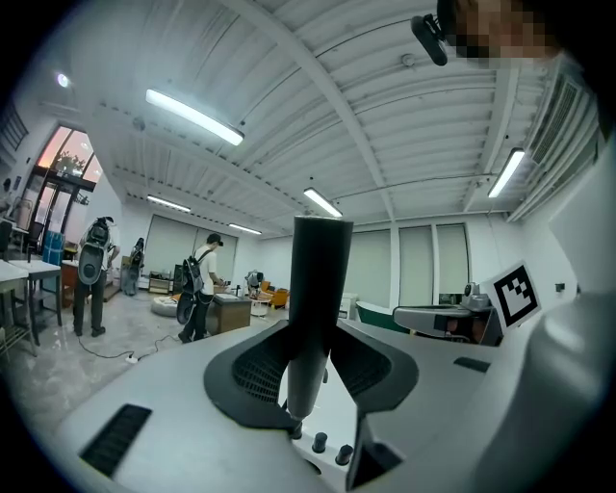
Of the spot at pixel (225, 260) and the spot at pixel (213, 292), the one with the larger depth is the spot at pixel (225, 260).
From the viewpoint of this photo, the spot at pixel (196, 185) is 2.71 m away.
Straight-line distance, the spot at pixel (196, 185) to the spot at pixel (194, 203): 0.71 m.
Given the spot at pixel (246, 165) and the spot at pixel (194, 203), the farther one from the lens is the spot at pixel (194, 203).
Of the spot at pixel (179, 193) and the spot at pixel (315, 144), the one sitting further away is the spot at pixel (179, 193).
The distance separating the spot at pixel (315, 144) and the spot at pixel (179, 193) is roughly 3.61 m.
